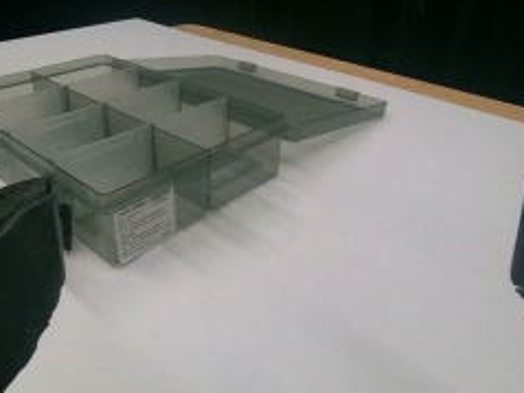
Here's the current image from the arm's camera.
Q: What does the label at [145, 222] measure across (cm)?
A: 3.2 centimeters
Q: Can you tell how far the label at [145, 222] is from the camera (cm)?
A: 22.6 centimeters
